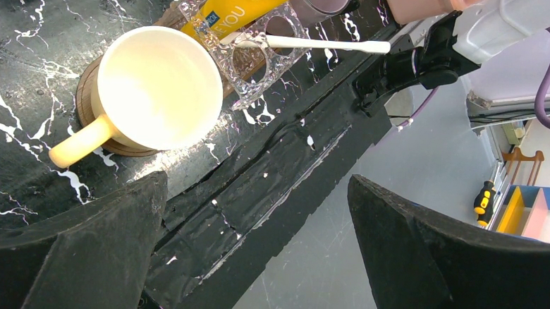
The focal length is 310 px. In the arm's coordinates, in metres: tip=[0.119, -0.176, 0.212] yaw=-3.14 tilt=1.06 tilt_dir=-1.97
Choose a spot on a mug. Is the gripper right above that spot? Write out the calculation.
Mug: at (158, 87)
Spot straight below the gripper: (146, 168)
Error right in the image ~ -0.025 m (measured in the arm's xy plane; from this camera angle, the point appears right of the landing spot)
Error up in the image ~ 0.057 m
Image right, in the arm's axes = (cos(yaw), sin(yaw)) = (cos(-3.14), sin(-3.14)) = (-1.000, -0.002)
Image up, in the arm's axes = (-sin(yaw), cos(yaw)) = (0.002, -1.000)
Move = error right * image right + error up * image up = -0.025 * (-1.000, -0.002) + 0.057 * (0.002, -1.000) = (0.025, -0.057) m
New position = tip + move = (0.119, -0.176) + (0.025, -0.057) = (0.144, -0.233) m
Length of the move = sqrt(0.025**2 + (-0.057)**2) = 0.062 m
Lined up (within 0.02 m)? 0.062 >= 0.02, so no
